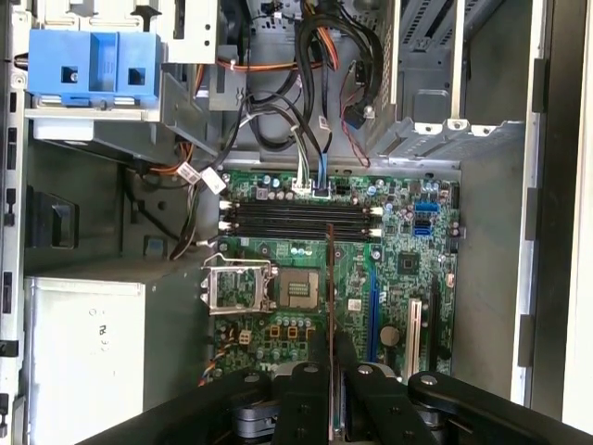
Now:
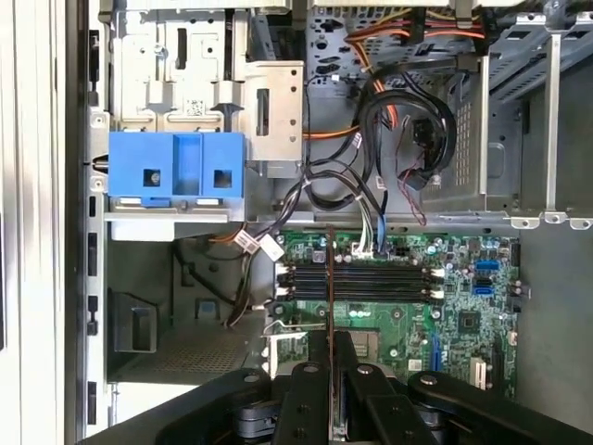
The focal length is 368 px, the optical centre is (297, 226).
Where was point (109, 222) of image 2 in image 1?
[31, 121]
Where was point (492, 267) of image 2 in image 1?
[432, 209]
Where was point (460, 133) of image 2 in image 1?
[386, 59]
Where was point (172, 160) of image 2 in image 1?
[89, 58]
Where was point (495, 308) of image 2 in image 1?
[434, 250]
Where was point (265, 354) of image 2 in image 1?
[204, 285]
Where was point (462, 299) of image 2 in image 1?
[402, 241]
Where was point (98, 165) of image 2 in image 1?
[19, 62]
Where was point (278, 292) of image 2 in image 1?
[220, 226]
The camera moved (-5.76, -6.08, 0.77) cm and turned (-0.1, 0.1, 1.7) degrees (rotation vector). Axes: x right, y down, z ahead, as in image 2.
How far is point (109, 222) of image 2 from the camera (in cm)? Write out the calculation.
In image 1: (31, 121)
Lens distortion: small
With the camera's turn undone = (31, 121) rotated by (0.1, -0.1, -1.7) degrees = (27, 128)
Shift in y = 128 - 222 = -94 px
Pixels from centre = 128 - 226 = -98 px
Depth = (focal length * move down - pixels from centre * move ahead) / shift = (368 * (-6.08) - (-98) * 0.77) / (-94) = (-2237.44 - (-75.46)) / (-94) = -2161.98 / (-94) = 23.0 cm
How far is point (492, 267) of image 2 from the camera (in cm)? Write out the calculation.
In image 1: (432, 209)
Lens distortion: small
With the camera's turn undone = (432, 209) rotated by (0.1, -0.1, -1.7) degrees = (431, 204)
Shift in y = 204 - 267 = -63 px
Pixels from centre = 204 - 226 = -22 px
Depth = (focal length * move down - pixels from centre * move ahead) / shift = (368 * (-6.08) - (-22) * 0.77) / (-63) = (-2237.44 - (-16.94)) / (-63) = -2220.5 / (-63) = 35.2 cm
